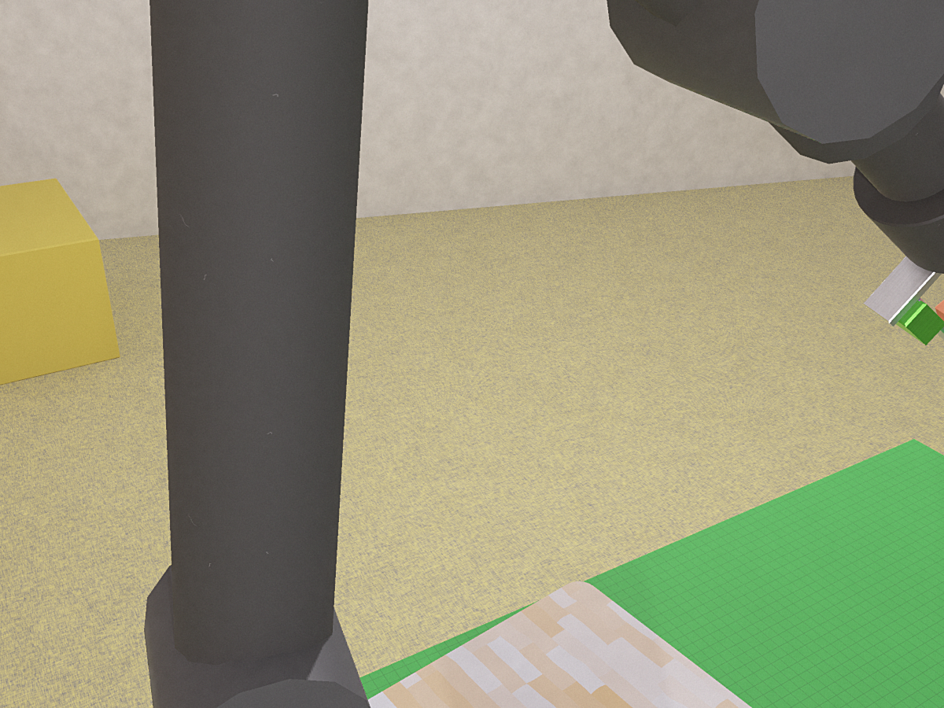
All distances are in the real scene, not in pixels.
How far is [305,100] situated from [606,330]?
2548 millimetres

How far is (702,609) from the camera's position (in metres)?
0.704

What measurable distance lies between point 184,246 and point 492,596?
1.578m

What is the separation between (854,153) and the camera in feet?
1.243

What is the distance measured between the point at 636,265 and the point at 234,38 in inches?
119.41

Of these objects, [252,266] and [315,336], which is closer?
[252,266]

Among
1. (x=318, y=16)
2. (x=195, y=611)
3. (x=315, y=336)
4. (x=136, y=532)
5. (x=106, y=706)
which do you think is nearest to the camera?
(x=318, y=16)

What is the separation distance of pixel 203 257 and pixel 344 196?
0.170 ft

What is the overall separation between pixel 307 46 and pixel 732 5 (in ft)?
0.446

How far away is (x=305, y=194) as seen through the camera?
313 millimetres

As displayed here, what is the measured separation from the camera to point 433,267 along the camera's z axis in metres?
3.202

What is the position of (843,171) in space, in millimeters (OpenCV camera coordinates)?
(1619, -796, 4138)

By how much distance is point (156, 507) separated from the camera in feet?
6.684

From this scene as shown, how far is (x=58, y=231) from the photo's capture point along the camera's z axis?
8.158 feet

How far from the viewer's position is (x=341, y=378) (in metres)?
0.368

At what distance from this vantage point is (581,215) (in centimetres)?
366.9

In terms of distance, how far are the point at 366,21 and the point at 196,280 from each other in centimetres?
10.4

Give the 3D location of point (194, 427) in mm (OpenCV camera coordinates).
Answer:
(-102, 27, 351)

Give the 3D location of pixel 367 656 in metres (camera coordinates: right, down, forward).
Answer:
(-0.184, 0.533, 1.675)

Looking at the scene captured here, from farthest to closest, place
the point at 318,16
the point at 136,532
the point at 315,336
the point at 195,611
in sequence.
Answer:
the point at 136,532
the point at 195,611
the point at 315,336
the point at 318,16

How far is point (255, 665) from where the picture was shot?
0.394 meters

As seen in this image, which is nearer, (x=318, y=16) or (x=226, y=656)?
(x=318, y=16)

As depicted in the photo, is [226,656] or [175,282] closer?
[175,282]
